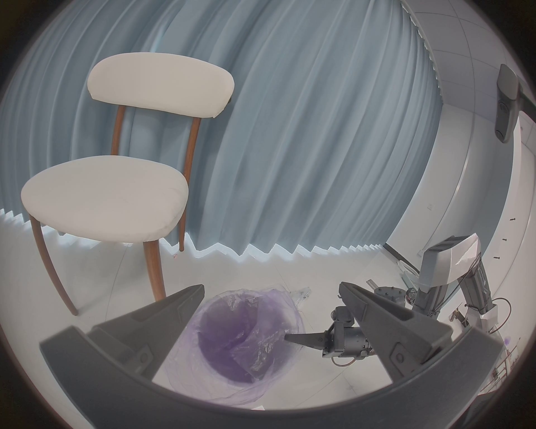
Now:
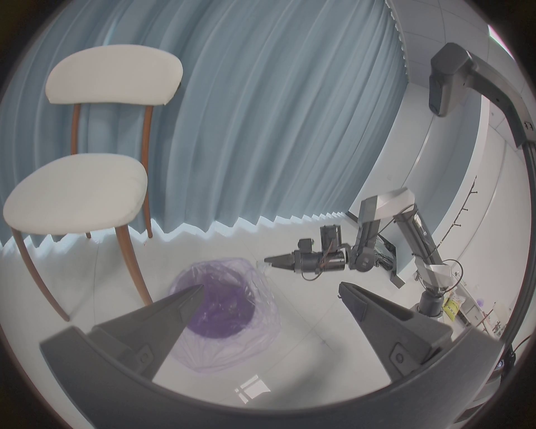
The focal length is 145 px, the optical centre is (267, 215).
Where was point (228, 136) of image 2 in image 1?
[274, 158]
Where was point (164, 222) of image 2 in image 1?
[198, 239]
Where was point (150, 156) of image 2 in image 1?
[193, 169]
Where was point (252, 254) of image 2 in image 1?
[286, 284]
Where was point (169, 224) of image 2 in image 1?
[203, 242]
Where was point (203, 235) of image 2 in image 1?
[236, 258]
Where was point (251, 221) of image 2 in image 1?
[288, 249]
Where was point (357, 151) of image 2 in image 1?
[399, 179]
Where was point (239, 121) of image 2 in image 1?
[285, 143]
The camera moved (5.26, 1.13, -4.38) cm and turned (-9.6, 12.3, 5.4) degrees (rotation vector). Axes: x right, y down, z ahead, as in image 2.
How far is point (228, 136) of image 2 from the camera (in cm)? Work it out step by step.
Same point in image 1: (274, 158)
Lens distortion: too large to triangulate
Depth by eye ≈ 55.6 cm
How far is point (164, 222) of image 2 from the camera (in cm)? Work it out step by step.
Same point in image 1: (198, 239)
Lens distortion: too large to triangulate
Depth by eye ≈ 62.0 cm
